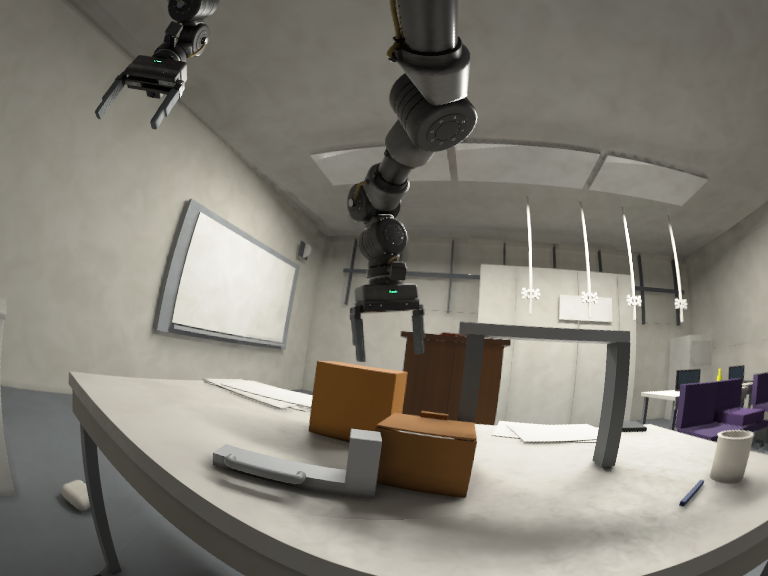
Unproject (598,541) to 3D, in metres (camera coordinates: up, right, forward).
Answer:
(-0.341, 0.289, 0.213)

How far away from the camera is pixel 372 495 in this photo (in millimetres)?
396

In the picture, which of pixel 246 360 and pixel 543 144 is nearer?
pixel 543 144

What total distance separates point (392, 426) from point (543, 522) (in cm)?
31.2

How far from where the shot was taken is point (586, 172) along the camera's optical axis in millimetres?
2786

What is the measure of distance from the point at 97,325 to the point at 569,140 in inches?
201.43

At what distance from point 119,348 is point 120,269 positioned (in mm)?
792

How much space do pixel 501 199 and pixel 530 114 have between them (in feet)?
5.622

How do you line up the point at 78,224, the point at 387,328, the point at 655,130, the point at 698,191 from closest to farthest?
the point at 78,224
the point at 655,130
the point at 698,191
the point at 387,328

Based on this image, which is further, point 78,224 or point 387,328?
point 387,328

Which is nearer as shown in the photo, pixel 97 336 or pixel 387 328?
pixel 97 336

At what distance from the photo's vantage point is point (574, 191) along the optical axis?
10.784 ft

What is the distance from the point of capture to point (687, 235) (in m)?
3.231

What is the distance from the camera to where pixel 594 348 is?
384.8 centimetres

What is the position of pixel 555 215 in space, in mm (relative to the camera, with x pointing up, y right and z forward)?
(1138, 2692, 4002)

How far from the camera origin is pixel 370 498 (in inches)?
15.48

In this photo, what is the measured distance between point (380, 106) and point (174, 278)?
9.391 feet

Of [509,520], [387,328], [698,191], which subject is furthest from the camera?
[387,328]

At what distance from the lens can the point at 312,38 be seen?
1.781m

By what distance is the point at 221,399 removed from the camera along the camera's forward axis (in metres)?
0.830

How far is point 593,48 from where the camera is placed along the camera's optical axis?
4.387 ft

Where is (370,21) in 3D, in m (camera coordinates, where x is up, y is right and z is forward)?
(2.043, -0.103, 1.610)

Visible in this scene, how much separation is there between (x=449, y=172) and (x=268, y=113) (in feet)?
7.523
